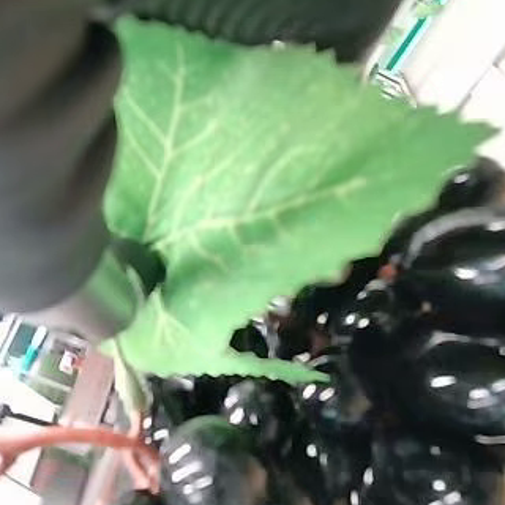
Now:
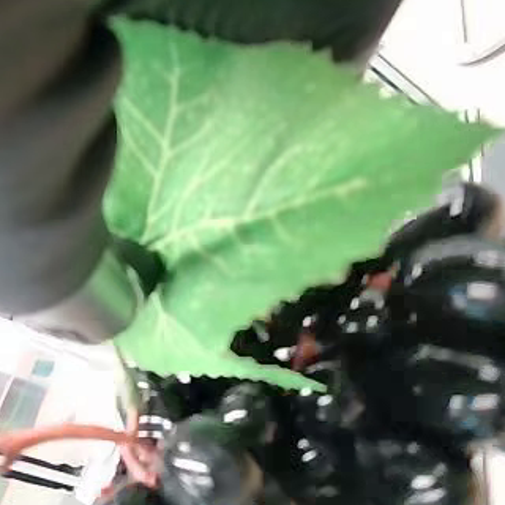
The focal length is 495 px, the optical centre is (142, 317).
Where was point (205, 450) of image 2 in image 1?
moved
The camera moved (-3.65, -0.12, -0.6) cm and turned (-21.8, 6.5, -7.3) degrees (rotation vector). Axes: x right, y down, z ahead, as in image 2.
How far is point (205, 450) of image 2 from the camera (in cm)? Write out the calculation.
In image 1: it moved, so can't triangulate
Depth by eye ≈ 10.6 cm
